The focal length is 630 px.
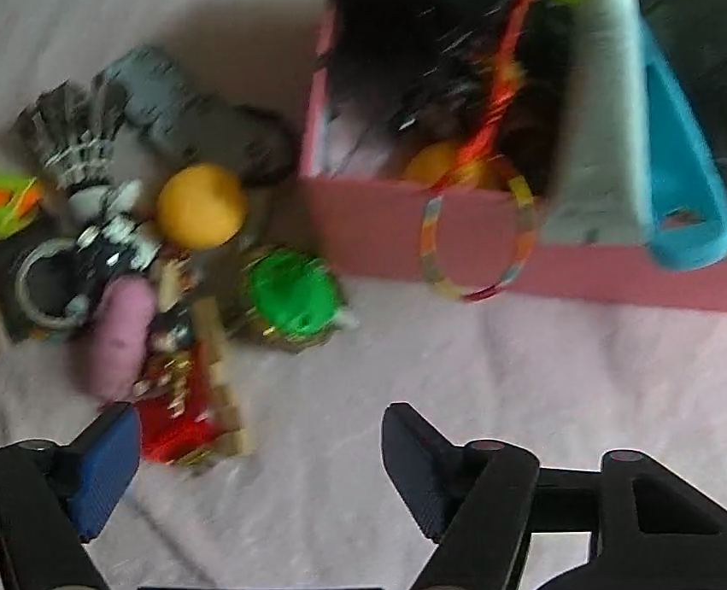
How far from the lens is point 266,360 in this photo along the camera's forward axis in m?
0.296

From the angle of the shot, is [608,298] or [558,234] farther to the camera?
[608,298]

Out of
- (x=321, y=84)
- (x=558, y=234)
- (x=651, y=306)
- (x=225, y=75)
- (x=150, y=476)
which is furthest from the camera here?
(x=225, y=75)

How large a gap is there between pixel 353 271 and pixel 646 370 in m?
0.154

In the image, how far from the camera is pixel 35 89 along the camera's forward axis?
355 millimetres

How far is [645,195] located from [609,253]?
0.172 ft

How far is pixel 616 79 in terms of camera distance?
0.217m

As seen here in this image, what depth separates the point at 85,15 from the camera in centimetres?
37.6

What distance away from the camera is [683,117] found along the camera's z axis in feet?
0.704

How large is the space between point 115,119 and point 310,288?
0.484 ft

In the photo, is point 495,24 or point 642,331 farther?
point 642,331

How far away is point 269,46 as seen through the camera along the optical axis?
36.1cm

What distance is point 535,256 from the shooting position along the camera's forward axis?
0.265 metres

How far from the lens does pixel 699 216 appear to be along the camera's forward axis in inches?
7.96

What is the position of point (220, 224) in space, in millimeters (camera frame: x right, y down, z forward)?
(-63, -32, 279)

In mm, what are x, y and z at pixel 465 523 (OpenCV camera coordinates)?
(14, 29, 77)

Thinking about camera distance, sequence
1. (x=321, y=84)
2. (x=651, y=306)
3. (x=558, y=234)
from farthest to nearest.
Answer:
(x=651, y=306)
(x=321, y=84)
(x=558, y=234)

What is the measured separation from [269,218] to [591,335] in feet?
0.565

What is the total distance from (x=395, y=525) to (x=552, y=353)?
108mm

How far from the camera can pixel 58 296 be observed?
29.2 cm

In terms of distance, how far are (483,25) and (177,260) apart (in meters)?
0.183

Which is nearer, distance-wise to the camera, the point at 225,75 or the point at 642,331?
the point at 642,331

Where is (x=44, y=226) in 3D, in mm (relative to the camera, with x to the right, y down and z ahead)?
(-174, -37, 317)
